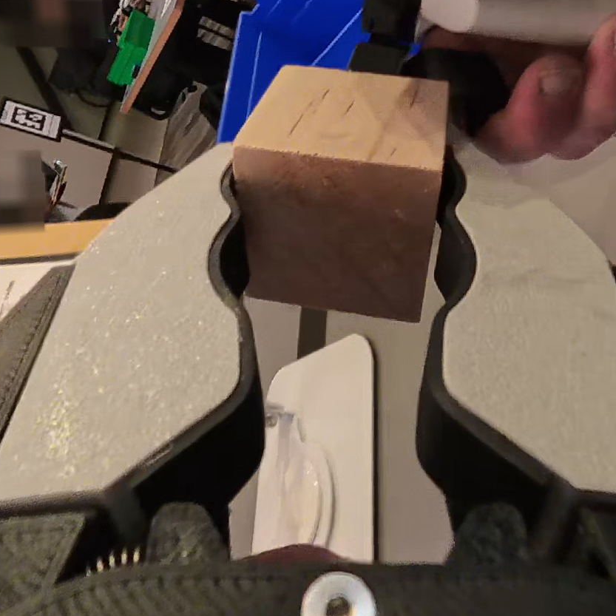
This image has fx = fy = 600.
- What's the depth to the spot at <273, 508> in cm?
= 50.7
- Please report the distance between the lens and the pale square-edged wooden cube at <341, 203>. Report lengths in cm.
= 10.8
- Tell me if the spot at <197, 202> is farther away than the spot at <535, 521>. Return a boolean.
= true
- For this image, is the camera closer to the spot at <347, 215> or not, when compared with the spot at <495, 285>? Return a boolean.
= false
- Distance, the spot at <347, 215> to the pale square-edged wooden cube at <341, 203> in cm?
= 0.3
